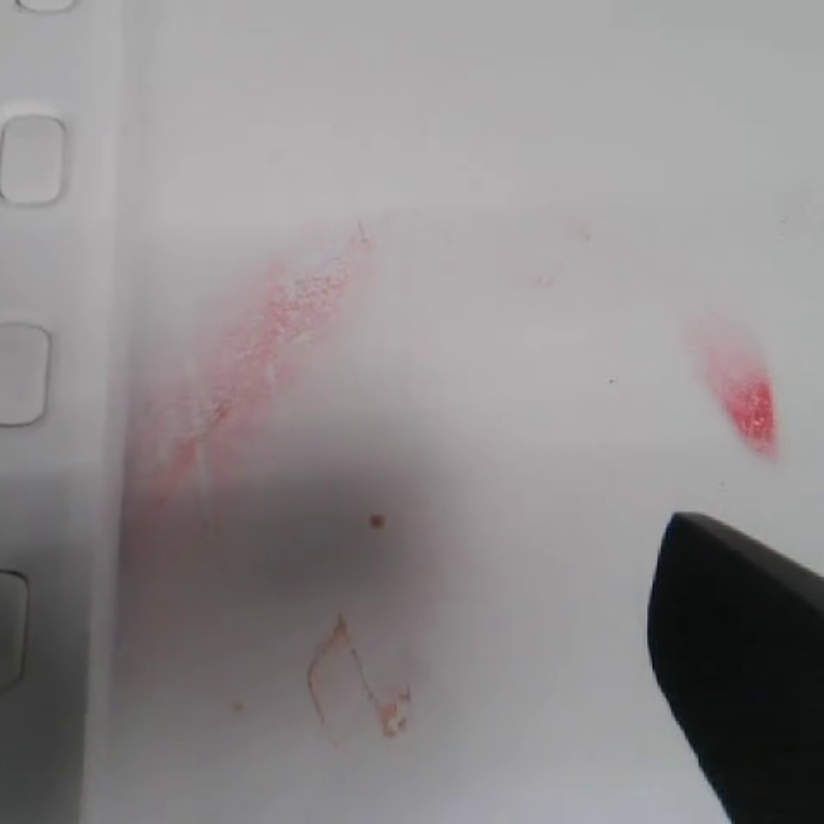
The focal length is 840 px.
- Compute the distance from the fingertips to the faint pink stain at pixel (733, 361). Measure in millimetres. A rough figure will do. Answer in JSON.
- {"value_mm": 123}
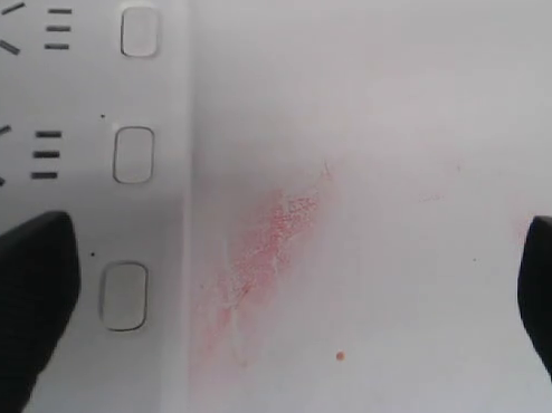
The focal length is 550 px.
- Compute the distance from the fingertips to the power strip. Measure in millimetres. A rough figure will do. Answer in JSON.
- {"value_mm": 97}
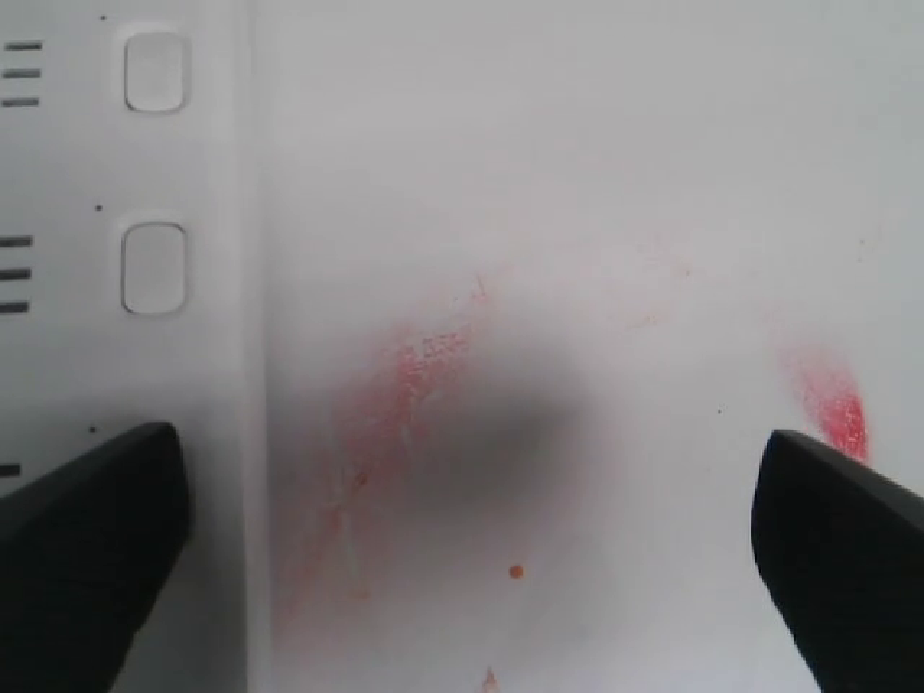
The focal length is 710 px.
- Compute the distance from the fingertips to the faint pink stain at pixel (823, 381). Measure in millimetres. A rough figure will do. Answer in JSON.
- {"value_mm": 102}
